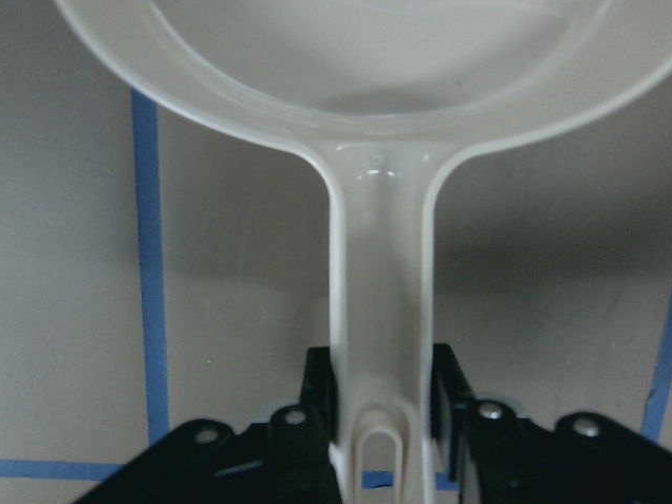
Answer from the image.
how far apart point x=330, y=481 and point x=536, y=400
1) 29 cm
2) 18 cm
2
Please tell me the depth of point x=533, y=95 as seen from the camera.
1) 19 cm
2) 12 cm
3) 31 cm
1
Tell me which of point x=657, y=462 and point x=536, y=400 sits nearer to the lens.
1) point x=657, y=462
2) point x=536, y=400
1
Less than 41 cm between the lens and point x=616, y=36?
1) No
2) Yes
2
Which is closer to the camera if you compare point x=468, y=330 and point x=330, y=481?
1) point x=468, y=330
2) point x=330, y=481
2
